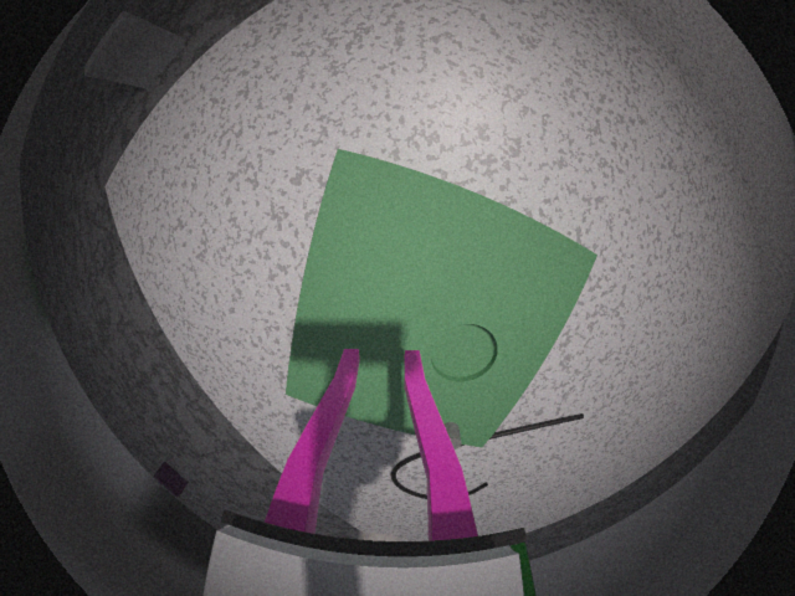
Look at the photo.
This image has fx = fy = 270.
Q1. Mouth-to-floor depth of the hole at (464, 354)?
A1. 0.7cm

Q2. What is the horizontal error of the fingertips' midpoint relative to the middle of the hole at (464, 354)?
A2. 6.2cm

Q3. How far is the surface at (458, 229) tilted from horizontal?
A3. 0°

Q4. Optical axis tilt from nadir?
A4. 20°

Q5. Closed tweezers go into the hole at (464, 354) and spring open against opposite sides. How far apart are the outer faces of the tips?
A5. 5.2cm

